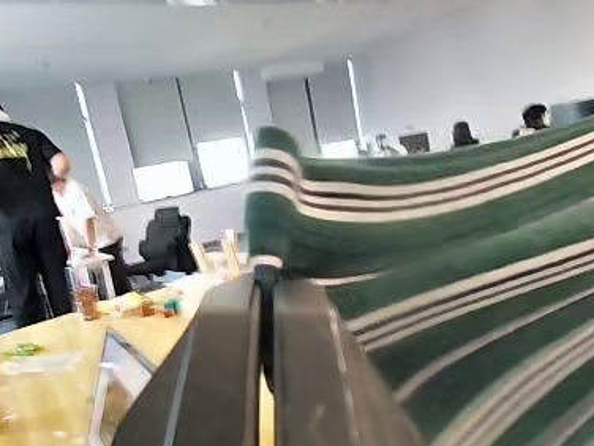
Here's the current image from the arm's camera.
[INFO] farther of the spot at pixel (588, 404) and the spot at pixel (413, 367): spot at pixel (588, 404)
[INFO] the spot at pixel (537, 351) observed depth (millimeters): 136
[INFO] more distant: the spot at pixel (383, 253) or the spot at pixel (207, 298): spot at pixel (383, 253)
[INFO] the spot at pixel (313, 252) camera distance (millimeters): 103
